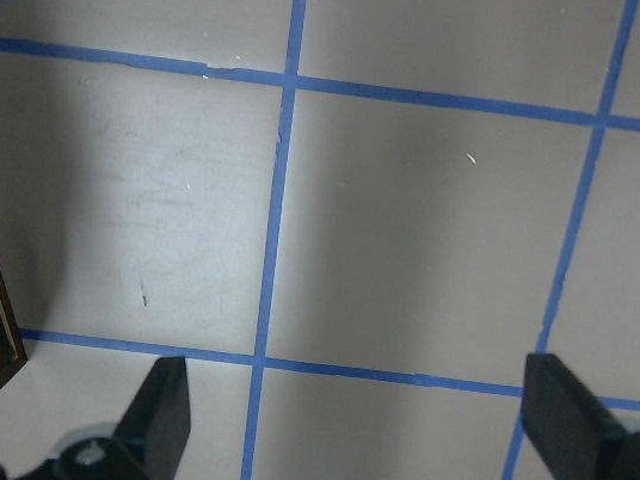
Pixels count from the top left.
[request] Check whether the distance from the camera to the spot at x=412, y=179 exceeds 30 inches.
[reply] No
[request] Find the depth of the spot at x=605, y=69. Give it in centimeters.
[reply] Approx. 40.7 centimeters
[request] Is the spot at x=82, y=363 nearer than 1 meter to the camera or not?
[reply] Yes
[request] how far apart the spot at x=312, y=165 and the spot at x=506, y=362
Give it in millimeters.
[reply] Approx. 238 millimeters
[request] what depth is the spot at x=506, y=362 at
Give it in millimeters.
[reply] Approx. 481 millimeters
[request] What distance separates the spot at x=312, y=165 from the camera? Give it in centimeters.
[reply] Approx. 42.8 centimeters
